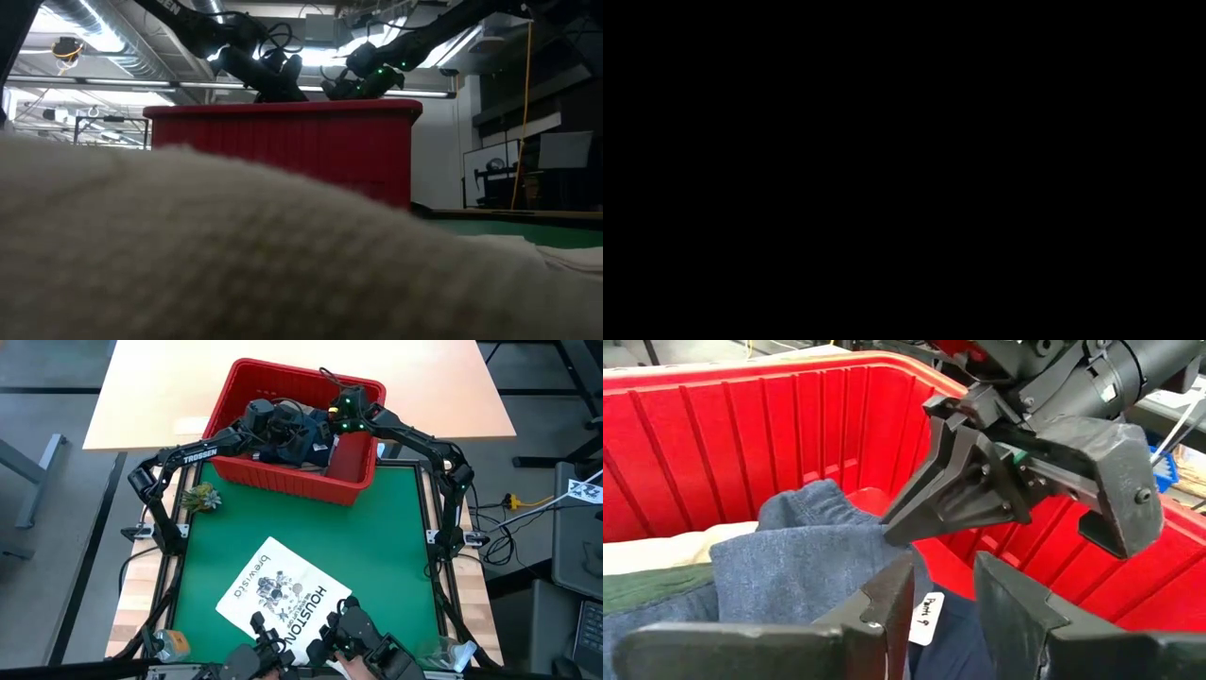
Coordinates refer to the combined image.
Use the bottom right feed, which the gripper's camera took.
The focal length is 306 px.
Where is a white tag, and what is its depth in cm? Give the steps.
Location: (928, 615)
Opposite edges: (917, 643), (932, 592)
Apparent size = sqrt((932 - 917)^2 + (643 - 592)^2) = 53 px
Real size: about 3.9 cm
Distance = focal length * real size / apparent size = 306 * 3.9 / 53 = 22.5 cm
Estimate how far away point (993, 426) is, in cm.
17.1
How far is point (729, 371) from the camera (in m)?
0.267
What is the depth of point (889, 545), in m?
0.191
